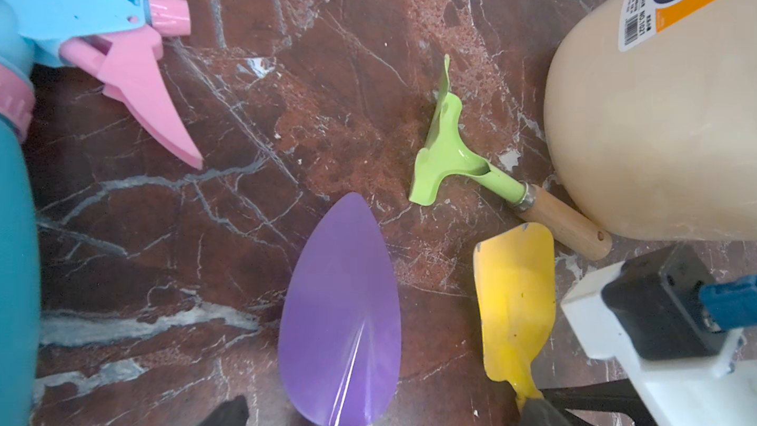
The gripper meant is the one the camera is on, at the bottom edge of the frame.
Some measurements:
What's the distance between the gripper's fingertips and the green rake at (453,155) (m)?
Approximately 0.152 metres.
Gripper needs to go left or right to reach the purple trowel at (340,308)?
Left.
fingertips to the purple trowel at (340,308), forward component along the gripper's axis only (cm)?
Approximately 5.9 centimetres.
